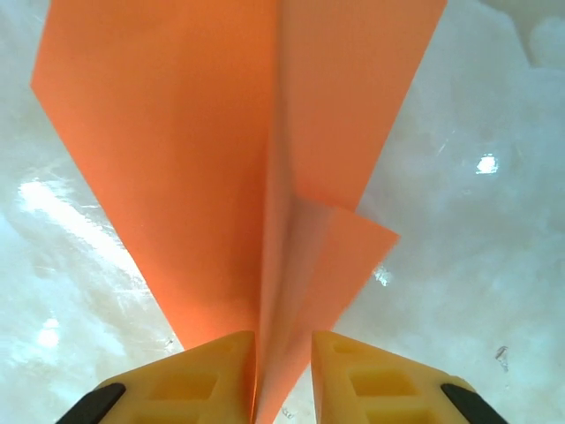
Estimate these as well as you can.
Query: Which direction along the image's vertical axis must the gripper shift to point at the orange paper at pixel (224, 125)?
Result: Up.
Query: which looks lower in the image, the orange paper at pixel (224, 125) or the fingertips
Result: The fingertips.
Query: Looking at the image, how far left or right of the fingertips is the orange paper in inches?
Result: Left by 0.7 inches.
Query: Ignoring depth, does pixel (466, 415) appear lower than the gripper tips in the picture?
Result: Yes.
